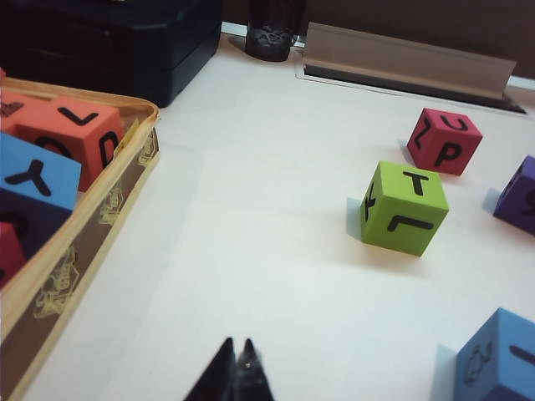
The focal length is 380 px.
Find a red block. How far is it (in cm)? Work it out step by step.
Pixel: (444, 140)
Opposite edges: (412, 135), (475, 148)
Apparent size = sqrt((475 - 412)^2 + (148 - 135)^2) = 64 px
Actual size ≈ 6.9 cm
Depth = focal length * actual size / apparent size = 380 * 6.9 / 64 = 41.0 cm
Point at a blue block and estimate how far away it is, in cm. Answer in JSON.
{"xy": [498, 359], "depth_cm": 18.7}
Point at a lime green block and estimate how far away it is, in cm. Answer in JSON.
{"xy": [404, 208], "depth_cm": 28.4}
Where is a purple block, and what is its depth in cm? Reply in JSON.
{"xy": [518, 194], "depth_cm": 35.3}
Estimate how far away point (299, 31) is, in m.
0.66
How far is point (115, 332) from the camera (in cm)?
21.5
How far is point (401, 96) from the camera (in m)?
0.59
